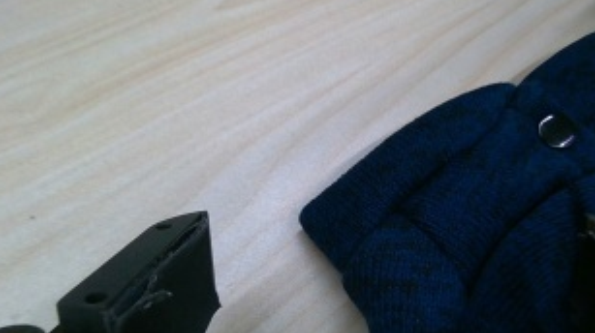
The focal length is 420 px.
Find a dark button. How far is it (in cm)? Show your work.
Position in the image: (555, 128)
Endpoints: (539, 131), (576, 131)
Size in pixels = 576 - 539 = 37 px
True size ≈ 1.1 cm
Distance = focal length * true size / size in pixels = 420 * 1.1 / 37 = 12.5 cm
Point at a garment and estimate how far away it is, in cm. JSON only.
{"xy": [444, 225], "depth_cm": 10.0}
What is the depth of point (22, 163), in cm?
12.9
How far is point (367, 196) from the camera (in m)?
0.11
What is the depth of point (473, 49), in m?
0.18
